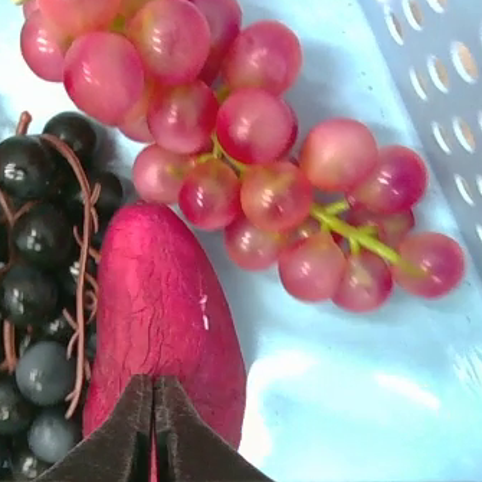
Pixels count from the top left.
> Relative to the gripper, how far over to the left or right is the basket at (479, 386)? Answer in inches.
4.1 in right
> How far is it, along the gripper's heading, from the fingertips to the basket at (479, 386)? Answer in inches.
0.6 in
